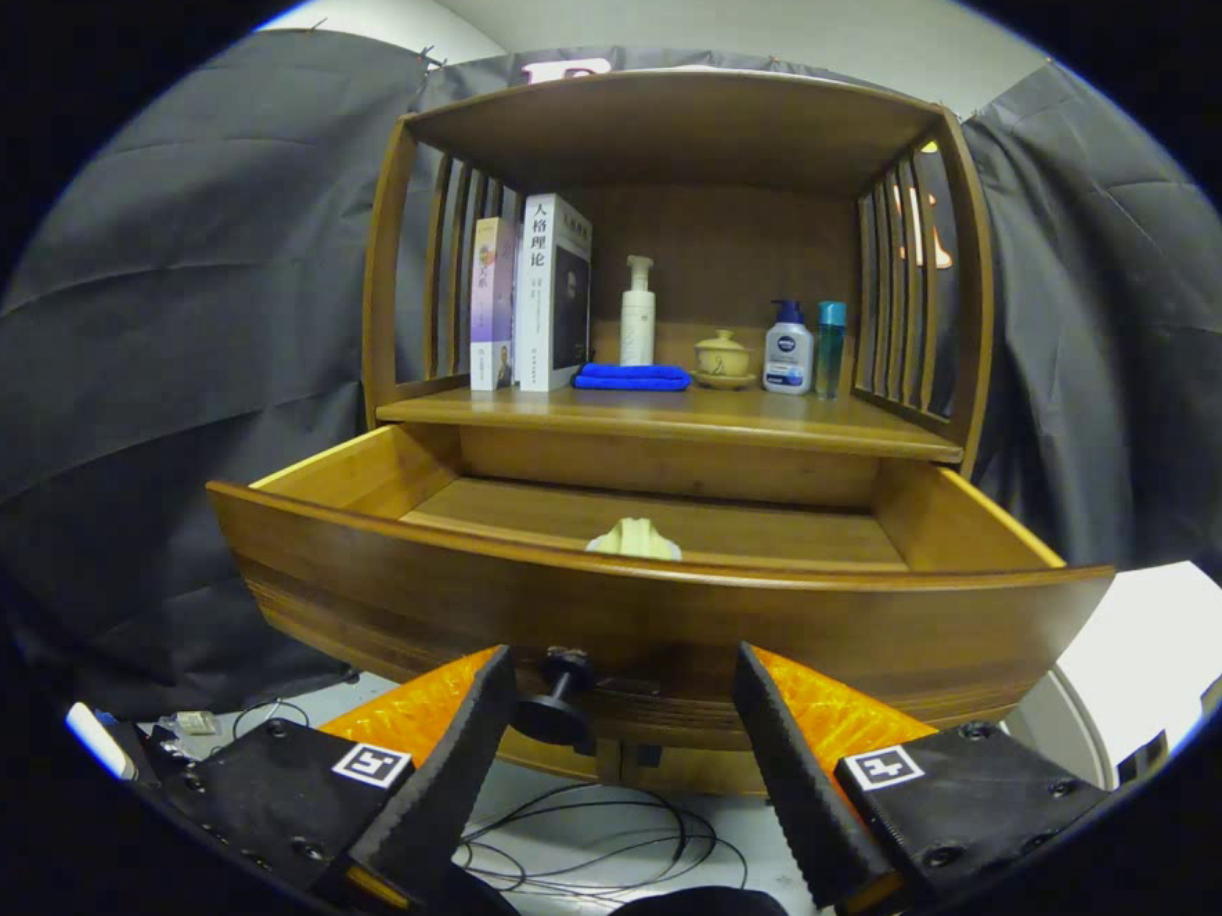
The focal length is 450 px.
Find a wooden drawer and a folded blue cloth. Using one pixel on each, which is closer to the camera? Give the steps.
Wooden drawer: pixel (655, 610), depth ≈ 14.5 cm
Folded blue cloth: pixel (630, 375), depth ≈ 51.1 cm
Depths: 14.5 < 51.1
Closer to the camera: wooden drawer
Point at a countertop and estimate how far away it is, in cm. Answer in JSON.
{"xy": [681, 414], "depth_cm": 37.0}
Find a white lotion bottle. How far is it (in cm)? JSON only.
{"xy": [789, 353], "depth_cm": 52.9}
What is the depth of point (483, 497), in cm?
46.8
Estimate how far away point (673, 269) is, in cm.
60.6
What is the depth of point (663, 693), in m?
0.16
